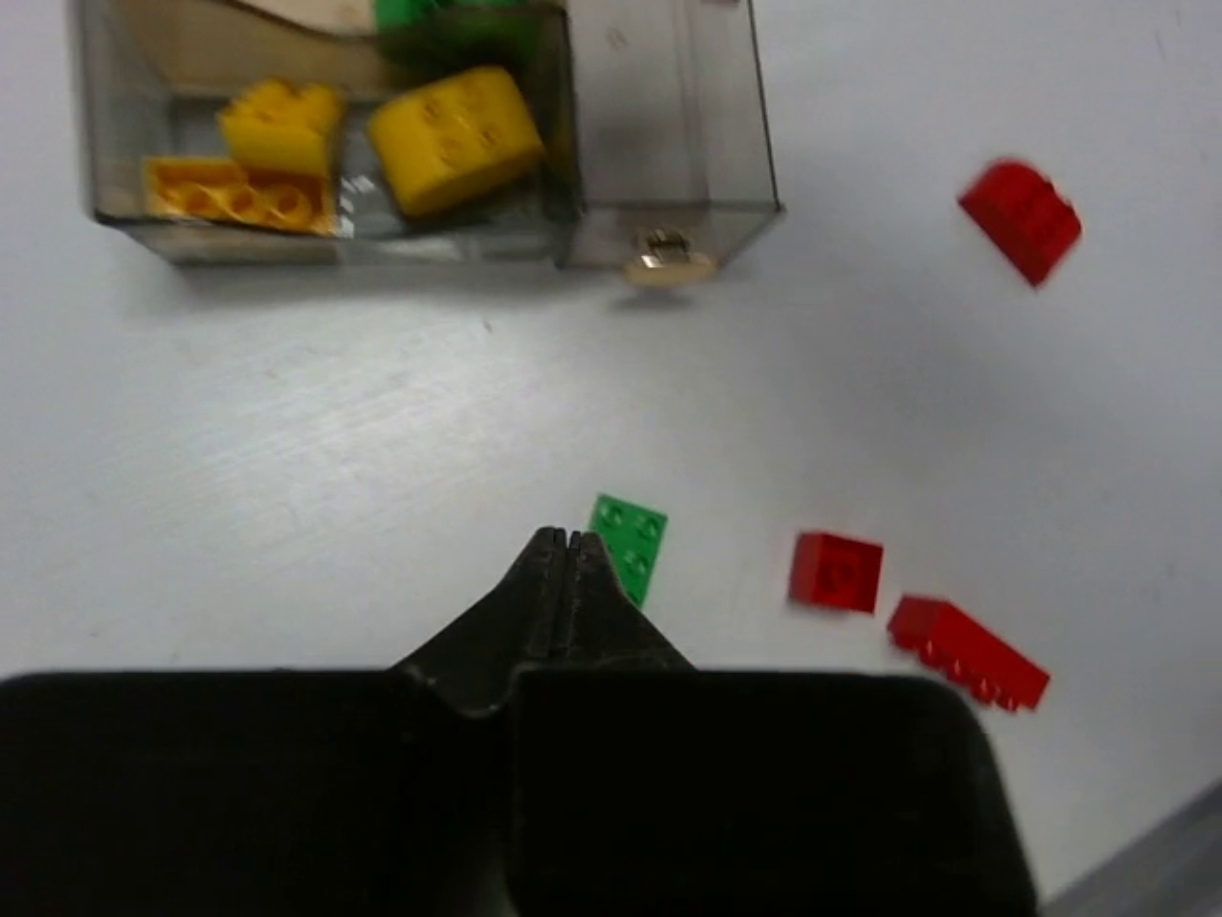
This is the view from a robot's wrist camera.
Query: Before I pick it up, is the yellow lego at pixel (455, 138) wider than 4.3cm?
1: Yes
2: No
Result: 1
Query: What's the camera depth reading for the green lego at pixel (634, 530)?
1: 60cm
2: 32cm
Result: 2
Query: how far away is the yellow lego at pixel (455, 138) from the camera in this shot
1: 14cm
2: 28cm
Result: 2
